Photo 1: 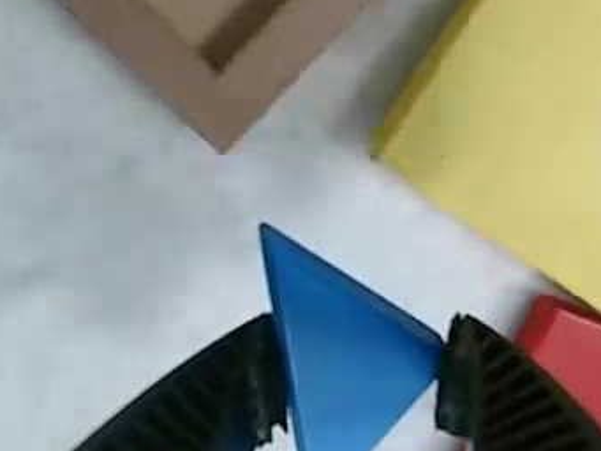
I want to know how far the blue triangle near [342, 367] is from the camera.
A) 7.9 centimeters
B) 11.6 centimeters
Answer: B)
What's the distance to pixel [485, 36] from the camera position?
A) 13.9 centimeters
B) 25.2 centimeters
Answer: A)
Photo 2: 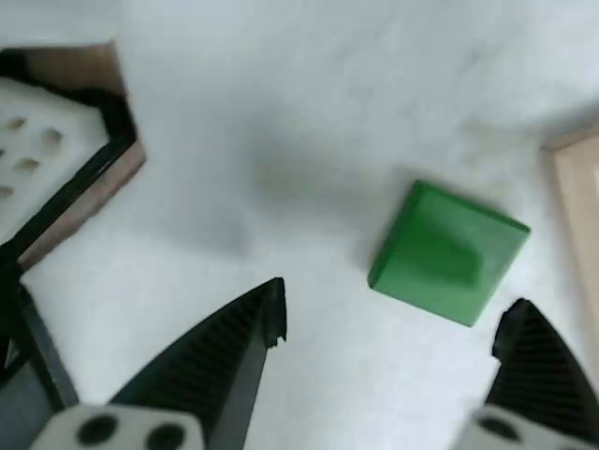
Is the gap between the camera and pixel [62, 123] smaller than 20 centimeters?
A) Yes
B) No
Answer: A)
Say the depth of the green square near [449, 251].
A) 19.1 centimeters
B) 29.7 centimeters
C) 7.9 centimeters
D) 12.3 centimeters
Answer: D)
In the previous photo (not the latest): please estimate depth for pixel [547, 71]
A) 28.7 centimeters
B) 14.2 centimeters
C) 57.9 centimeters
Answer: B)
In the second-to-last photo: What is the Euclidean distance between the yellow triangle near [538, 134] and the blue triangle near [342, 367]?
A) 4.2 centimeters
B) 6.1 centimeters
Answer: B)
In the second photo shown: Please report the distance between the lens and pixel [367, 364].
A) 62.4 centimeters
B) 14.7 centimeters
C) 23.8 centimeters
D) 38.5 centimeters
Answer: B)
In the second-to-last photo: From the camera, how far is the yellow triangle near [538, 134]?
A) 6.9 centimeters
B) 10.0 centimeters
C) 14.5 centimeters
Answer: C)
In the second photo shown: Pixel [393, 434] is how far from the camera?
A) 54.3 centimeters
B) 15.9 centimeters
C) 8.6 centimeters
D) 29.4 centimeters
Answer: B)
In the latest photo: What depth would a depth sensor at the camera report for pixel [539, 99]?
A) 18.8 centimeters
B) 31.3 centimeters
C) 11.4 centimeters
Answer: C)
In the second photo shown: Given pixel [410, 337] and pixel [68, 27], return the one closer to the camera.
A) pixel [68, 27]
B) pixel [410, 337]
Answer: A)
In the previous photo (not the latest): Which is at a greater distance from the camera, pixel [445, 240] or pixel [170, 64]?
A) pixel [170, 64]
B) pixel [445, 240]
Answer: B)
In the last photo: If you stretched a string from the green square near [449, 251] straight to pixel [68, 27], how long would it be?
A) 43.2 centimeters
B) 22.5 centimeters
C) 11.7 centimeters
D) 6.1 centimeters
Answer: C)
